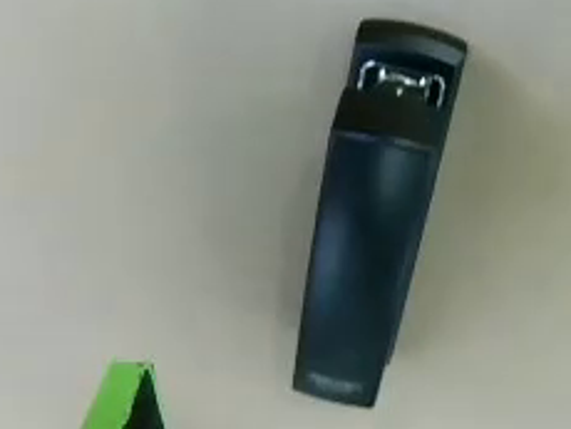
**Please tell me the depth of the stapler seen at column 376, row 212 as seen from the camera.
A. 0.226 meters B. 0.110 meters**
A

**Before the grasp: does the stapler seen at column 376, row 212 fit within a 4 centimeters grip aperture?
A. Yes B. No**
A

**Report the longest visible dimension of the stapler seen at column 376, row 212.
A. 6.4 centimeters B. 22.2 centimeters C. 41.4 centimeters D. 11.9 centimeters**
D

